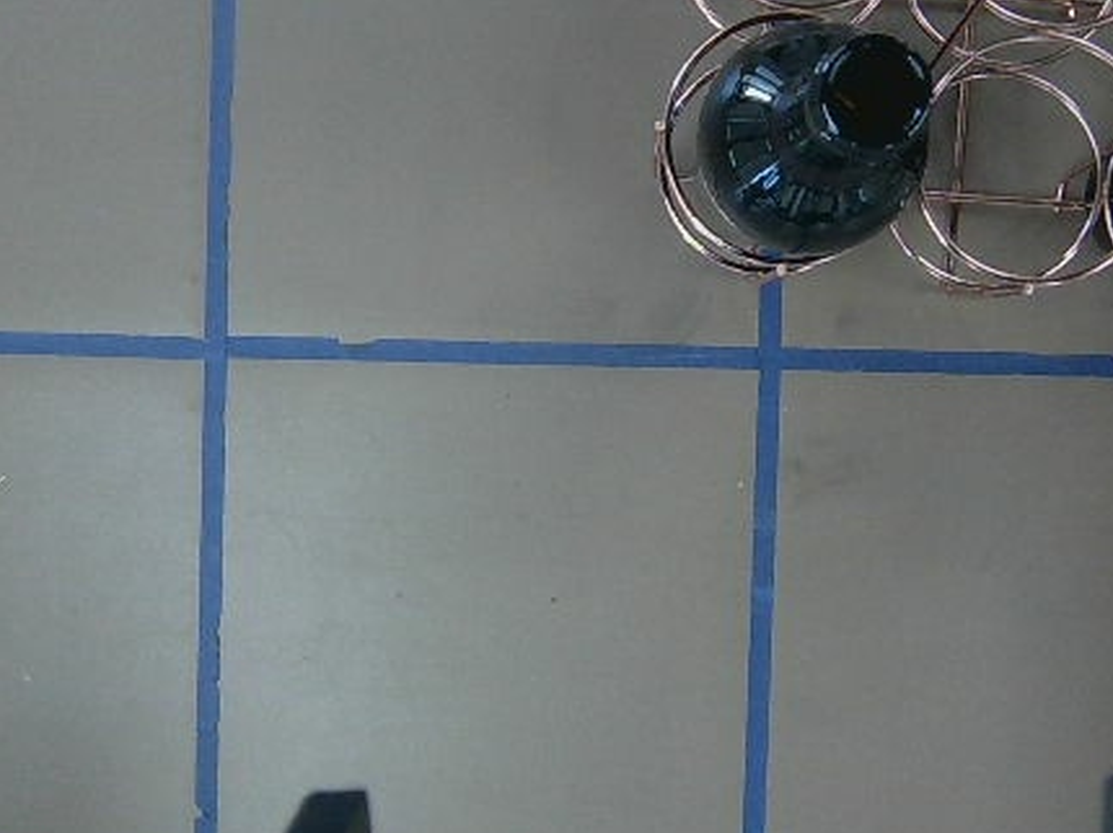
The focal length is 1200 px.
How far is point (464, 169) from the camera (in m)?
0.53
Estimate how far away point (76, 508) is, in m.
0.53
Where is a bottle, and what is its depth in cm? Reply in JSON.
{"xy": [816, 112], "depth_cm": 27.5}
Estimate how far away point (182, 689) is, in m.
0.53
